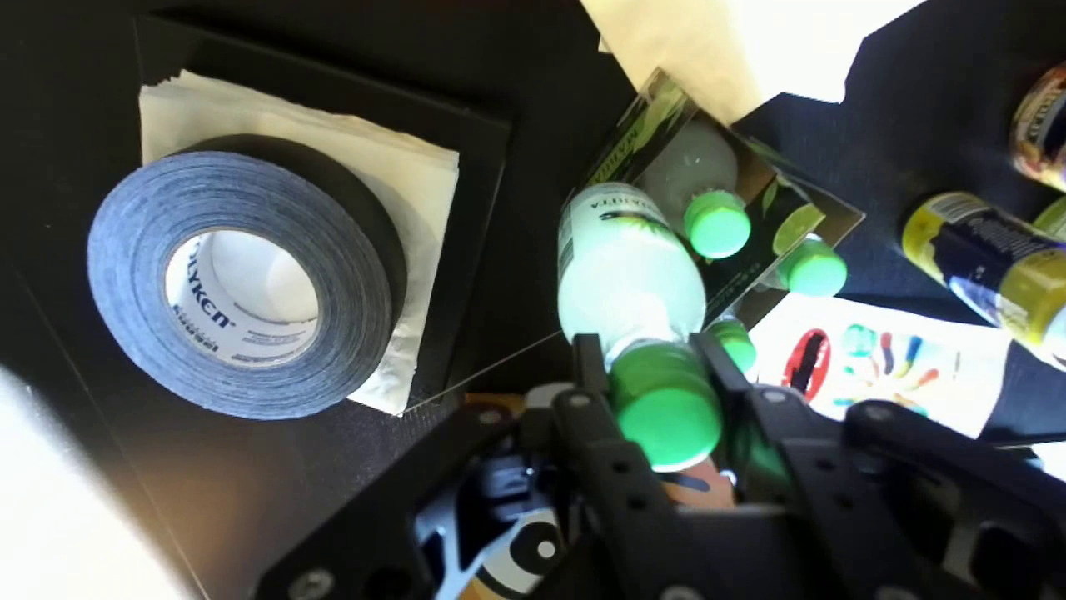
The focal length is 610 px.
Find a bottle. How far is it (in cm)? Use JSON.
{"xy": [689, 176], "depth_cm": 29.9}
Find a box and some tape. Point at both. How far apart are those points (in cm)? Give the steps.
Box: pixel (794, 209), depth ≈ 27.3 cm
Tape: pixel (250, 192), depth ≈ 29.6 cm
Offset in the image plane ≈ 25.4 cm
Depth offset = 29.6 - 27.3 = 2.3 cm
Distance = sqrt(offset in the image plane^2 + depth offset^2) = sqrt(25.4^2 + 2.3^2) = 25.5 cm
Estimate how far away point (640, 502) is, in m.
0.090
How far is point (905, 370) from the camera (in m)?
0.478
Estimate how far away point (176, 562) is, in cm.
61.8
